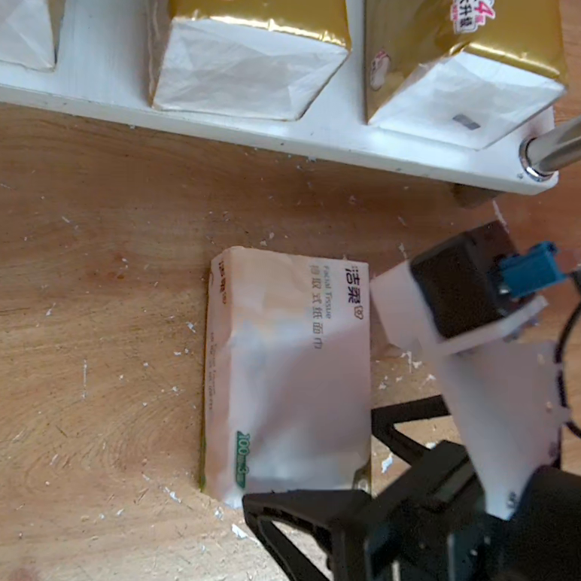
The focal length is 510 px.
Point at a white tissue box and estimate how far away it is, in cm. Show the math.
Position in the image: (287, 345)
Opposite edges: (205, 376), (369, 381)
Apparent size = √((369 − 205)² + (381 − 376)²) = 164 px
Physical size ≈ 9.8 cm
Depth = focal length × physical size ÷ apparent size = 510 × 9.8 ÷ 164 = 30.5 cm
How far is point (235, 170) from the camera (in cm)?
34.9
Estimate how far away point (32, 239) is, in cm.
30.2
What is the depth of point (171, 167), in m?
0.335
